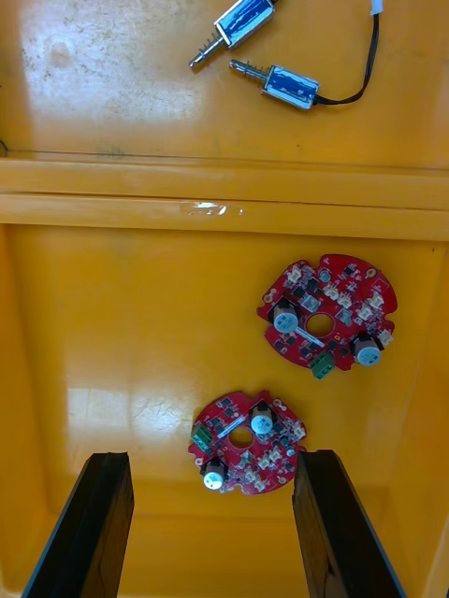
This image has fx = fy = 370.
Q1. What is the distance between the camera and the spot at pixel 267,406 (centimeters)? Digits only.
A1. 28.1

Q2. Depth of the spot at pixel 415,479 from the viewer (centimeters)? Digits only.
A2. 28.1

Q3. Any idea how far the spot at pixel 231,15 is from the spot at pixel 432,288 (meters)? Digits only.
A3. 0.215

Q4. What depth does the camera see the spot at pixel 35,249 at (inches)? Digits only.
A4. 10.0

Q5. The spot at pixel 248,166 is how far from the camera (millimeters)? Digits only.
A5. 223

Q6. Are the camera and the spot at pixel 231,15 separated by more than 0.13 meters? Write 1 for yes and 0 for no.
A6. 1

